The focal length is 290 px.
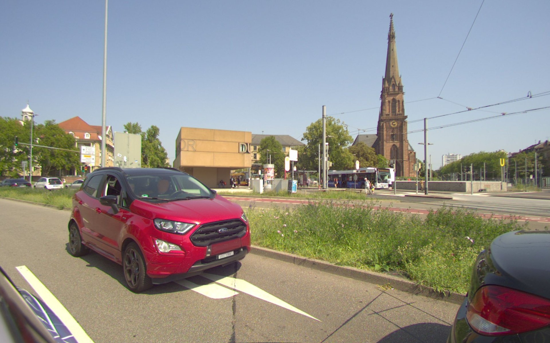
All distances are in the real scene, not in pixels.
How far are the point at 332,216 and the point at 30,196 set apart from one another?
19.3 meters

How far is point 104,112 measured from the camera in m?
13.9

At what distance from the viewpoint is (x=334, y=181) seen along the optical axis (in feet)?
153

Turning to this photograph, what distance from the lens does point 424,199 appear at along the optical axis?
2273cm

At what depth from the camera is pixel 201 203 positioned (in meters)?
4.00

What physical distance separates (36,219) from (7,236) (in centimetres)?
344

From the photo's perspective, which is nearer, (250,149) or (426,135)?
(426,135)

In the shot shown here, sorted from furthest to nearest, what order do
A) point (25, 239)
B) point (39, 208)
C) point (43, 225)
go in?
1. point (39, 208)
2. point (43, 225)
3. point (25, 239)

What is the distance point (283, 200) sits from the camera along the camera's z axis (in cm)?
1925

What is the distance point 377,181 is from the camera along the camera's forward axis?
36.9 meters

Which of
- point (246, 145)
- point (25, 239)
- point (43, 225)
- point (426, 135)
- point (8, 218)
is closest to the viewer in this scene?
point (25, 239)

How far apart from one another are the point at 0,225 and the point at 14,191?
58.5 ft

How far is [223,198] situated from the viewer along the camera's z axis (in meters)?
4.45

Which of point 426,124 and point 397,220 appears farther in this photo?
point 426,124

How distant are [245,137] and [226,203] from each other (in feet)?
113

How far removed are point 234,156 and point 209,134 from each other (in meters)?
4.21

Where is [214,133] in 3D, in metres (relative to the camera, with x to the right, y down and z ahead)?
(-7.15, -4.68, 36.64)

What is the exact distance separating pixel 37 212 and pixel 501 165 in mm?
49083

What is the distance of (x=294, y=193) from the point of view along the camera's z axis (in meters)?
20.6

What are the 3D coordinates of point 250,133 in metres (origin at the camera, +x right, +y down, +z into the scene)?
(-2.73, -4.83, 38.37)

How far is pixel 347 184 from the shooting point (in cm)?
4252

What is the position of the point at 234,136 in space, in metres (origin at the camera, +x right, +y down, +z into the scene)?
(-4.76, -4.31, 37.60)
